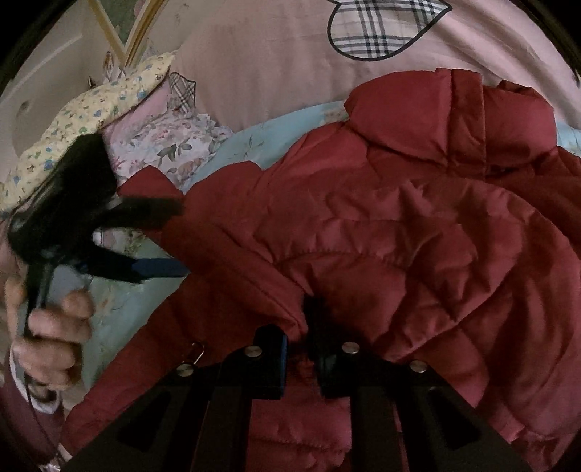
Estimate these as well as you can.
Camera-to-pixel x=157, y=85 range (inches)? Return JSON.
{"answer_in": 17.3}
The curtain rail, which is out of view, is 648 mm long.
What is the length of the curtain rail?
The curtain rail is 648 mm long.
Distance of pixel x=320, y=62 from the lens (inches)? Return JSON.
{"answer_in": 10.3}
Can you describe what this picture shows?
A black gripper held by a hand is reaching into a dark red padded garment lying on a bed with a pale blue sheet and patterned bedding.
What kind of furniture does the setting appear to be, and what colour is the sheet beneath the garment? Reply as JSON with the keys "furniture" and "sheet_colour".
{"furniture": "bed", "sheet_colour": "pale blue"}
Is the point at x=261, y=65 or the dark red quilted jacket at x=418, y=225 the nearer one? Return JSON.
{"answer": "dark red quilted jacket"}
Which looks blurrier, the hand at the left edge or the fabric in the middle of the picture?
The hand at the left edge looks blurrier.
Which has more distance from the camera: pixel x=141, y=265 or the pale blue sheet at x=251, y=145? Return JSON.
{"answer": "pale blue sheet at x=251, y=145"}
